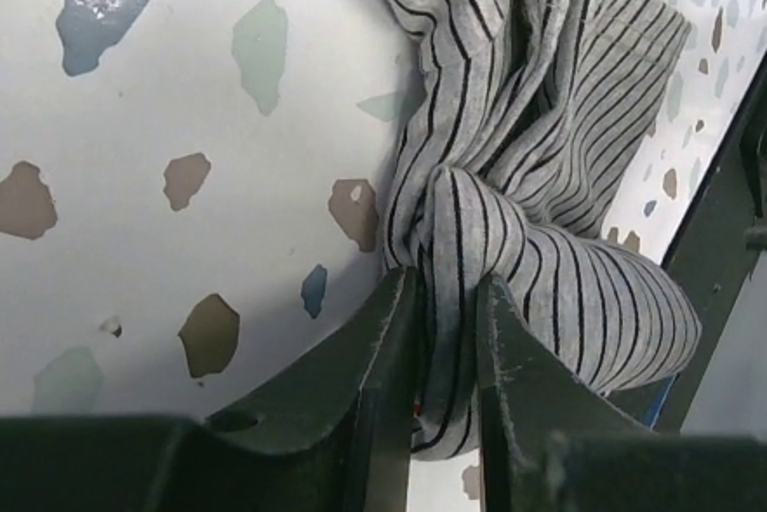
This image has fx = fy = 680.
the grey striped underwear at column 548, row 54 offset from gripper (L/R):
right 0.023 meters
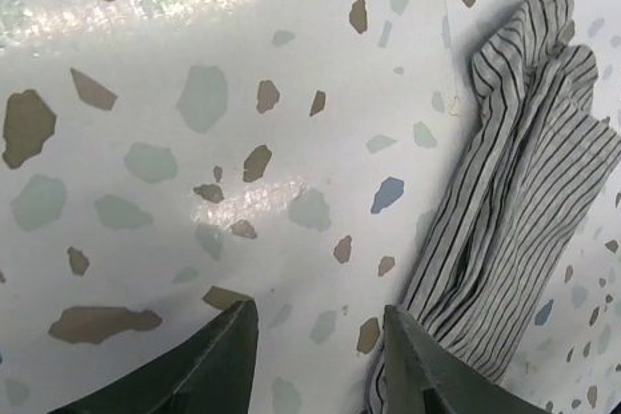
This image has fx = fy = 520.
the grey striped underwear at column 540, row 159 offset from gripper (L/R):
right 0.102 meters
